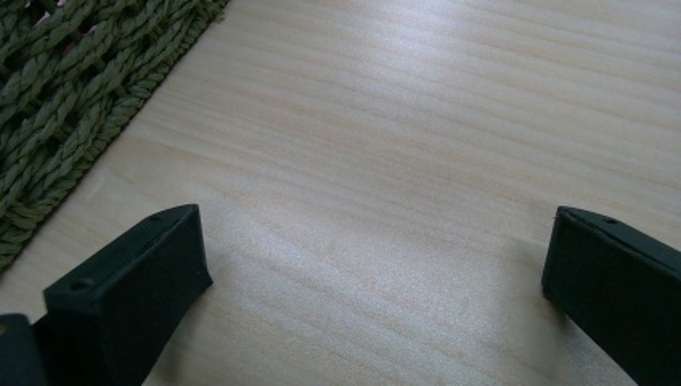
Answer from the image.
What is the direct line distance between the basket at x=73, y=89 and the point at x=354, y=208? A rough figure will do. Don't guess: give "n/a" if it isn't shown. approx. 9 cm
